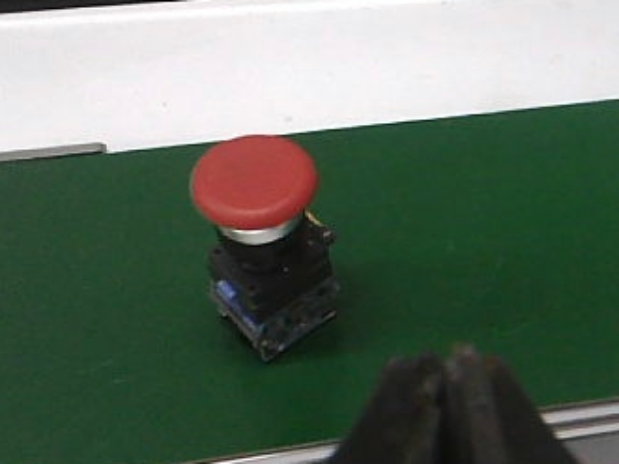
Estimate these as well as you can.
I'd like to know which is nearer the camera: the red button at (251, 182) or the bare green conveyor belt.
Answer: The red button.
Give your best guess for how wide the red button at (251, 182) is. A rough figure will do.
Answer: About 4 cm.
